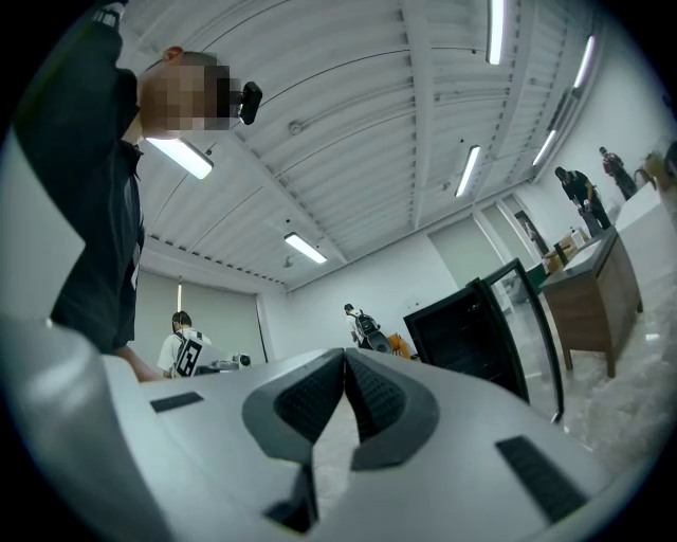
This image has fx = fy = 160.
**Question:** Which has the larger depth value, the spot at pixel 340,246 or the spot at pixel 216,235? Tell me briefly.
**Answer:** The spot at pixel 340,246, by depth.

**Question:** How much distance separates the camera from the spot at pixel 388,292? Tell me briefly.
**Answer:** That's 3.55 m.

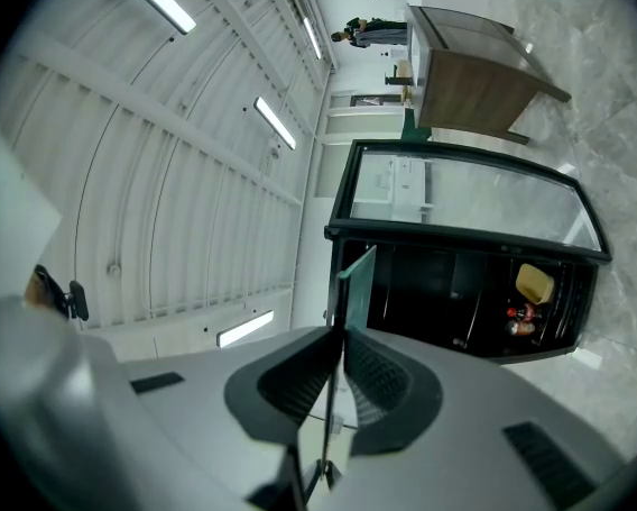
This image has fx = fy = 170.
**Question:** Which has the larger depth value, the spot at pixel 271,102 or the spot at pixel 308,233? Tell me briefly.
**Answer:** The spot at pixel 308,233, by depth.

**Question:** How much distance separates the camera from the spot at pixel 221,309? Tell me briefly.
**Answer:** That's 2.07 m.

